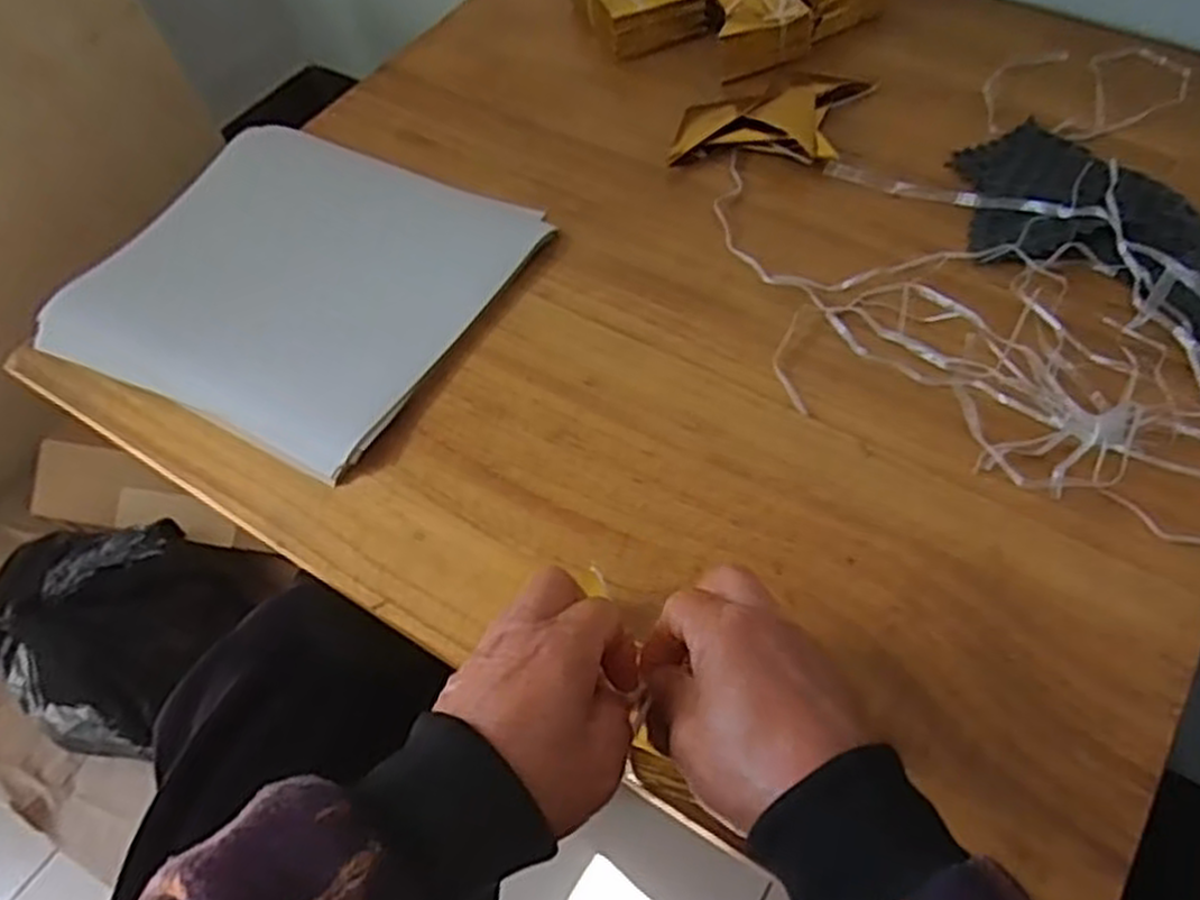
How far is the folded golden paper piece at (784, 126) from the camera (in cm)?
62.2
